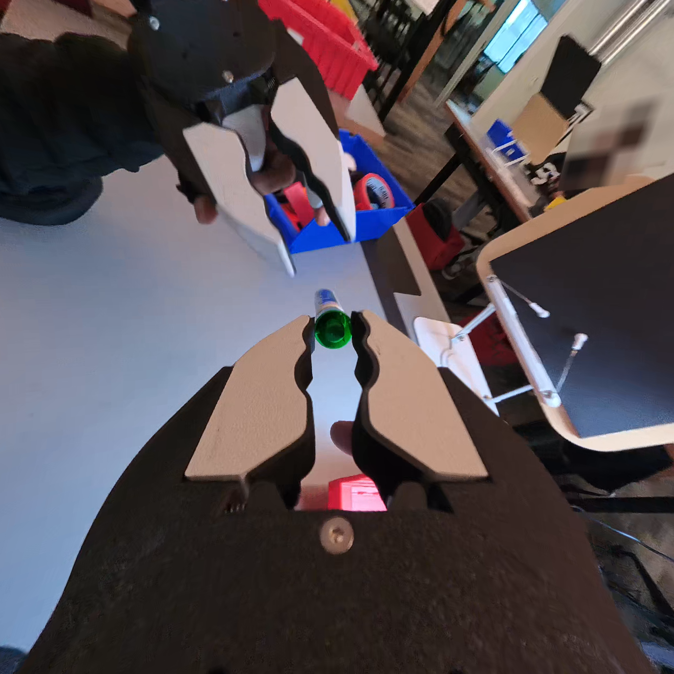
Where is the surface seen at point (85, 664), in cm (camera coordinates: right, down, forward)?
(-3.3, 4.3, 3.7)

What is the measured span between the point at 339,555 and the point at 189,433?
0.154ft

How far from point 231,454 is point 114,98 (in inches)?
11.33

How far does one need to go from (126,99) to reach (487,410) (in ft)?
1.02

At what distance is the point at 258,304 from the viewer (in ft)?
1.33

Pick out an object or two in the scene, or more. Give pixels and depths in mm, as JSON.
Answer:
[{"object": "blue bin", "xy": [379, 218], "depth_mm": 536}, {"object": "marker", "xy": [332, 328], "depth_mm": 129}]

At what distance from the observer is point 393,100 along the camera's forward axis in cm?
288.2

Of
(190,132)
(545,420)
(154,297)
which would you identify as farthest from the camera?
(545,420)

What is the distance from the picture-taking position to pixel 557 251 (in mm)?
421

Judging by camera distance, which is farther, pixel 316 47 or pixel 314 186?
pixel 316 47

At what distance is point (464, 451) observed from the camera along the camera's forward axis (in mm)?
68

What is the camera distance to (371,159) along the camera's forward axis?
609 mm

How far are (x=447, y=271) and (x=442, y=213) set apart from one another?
21.75 inches

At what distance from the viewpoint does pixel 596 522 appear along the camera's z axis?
176.2 centimetres

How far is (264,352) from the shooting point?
101mm

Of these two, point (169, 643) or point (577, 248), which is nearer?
point (169, 643)

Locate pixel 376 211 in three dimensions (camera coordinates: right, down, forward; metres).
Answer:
(0.069, -0.219, 0.493)

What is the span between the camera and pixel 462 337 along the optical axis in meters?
0.58
